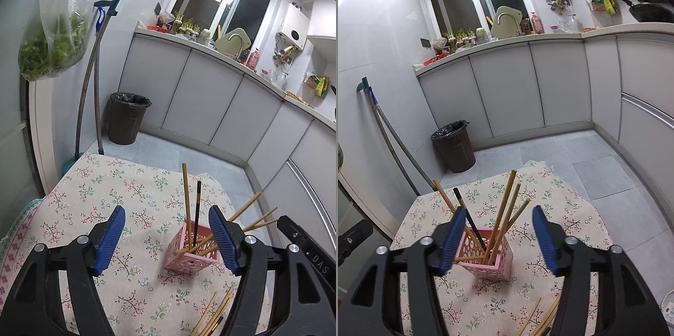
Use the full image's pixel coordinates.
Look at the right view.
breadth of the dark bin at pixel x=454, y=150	23.6cm
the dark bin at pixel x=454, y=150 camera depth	99.9cm
